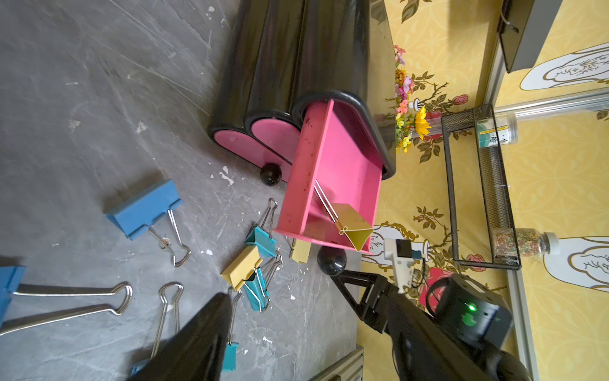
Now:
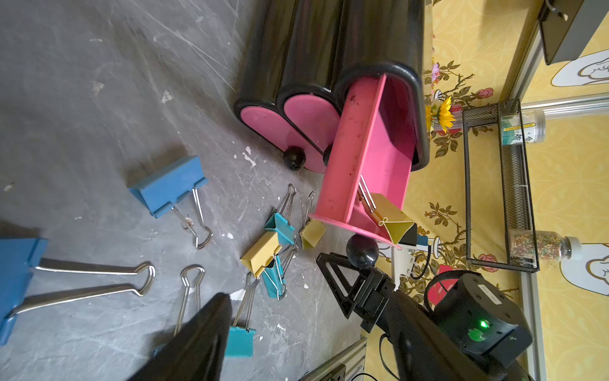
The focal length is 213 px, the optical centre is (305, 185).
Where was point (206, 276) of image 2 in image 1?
[185, 292]
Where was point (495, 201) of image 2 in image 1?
[478, 201]
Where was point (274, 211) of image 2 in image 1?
[254, 226]
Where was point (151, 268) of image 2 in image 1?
[128, 287]
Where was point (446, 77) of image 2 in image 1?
[423, 87]
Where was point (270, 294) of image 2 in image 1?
[253, 307]
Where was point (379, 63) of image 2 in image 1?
[325, 91]
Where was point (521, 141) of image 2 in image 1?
[497, 143]
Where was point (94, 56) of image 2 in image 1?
[71, 97]
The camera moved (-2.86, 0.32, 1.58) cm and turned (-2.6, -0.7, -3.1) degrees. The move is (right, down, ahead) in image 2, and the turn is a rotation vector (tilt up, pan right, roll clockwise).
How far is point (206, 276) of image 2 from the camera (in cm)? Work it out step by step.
Match in image 1: (185, 292)
Lens distortion: small
Corrected for the turn = (185, 292) rotated by (2.6, 0.7, 3.1) degrees = (186, 273)
Disparity in x = 186 − 206 = -20 px
Pixels from centre = 186 − 305 = -119 px
Depth = (focal length × move right − pixels from centre × move ahead) ÷ disparity = (213 × (-2.86) − (-119) × 1.58) ÷ (-20) = (-609.18 − (-188.02)) ÷ (-20) = -421.16 ÷ (-20) = 21.1 cm
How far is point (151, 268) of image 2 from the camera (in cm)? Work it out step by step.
Match in image 1: (128, 287)
Lens distortion: small
Corrected for the turn = (128, 287) rotated by (2.6, 0.7, 3.1) degrees = (131, 265)
Disparity in x = 131 − 151 = -20 px
Pixels from centre = 131 − 305 = -174 px
Depth = (focal length × move right − pixels from centre × move ahead) ÷ disparity = (213 × (-2.86) − (-174) × 1.58) ÷ (-20) = (-609.18 − (-274.92)) ÷ (-20) = -334.26 ÷ (-20) = 16.7 cm
